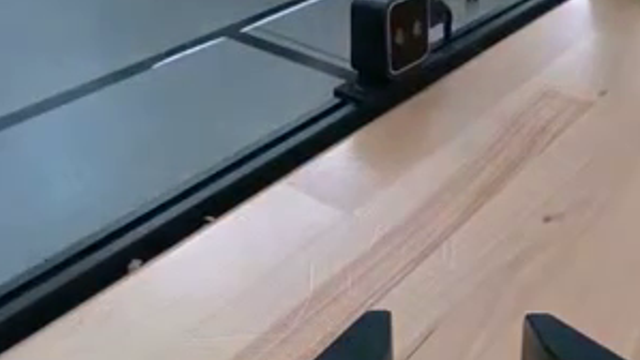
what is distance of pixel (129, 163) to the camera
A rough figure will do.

That's 184 centimeters.

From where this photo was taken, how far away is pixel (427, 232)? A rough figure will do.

Estimated at 31 centimeters.

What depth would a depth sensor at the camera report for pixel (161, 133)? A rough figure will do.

Around 196 centimeters.

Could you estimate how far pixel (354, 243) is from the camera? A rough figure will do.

It's about 30 centimeters away.

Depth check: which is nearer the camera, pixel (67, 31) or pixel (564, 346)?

Pretty sure it's pixel (564, 346).

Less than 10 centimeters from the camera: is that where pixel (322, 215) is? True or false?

false

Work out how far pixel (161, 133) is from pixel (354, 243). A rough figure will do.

The distance is about 172 centimeters.

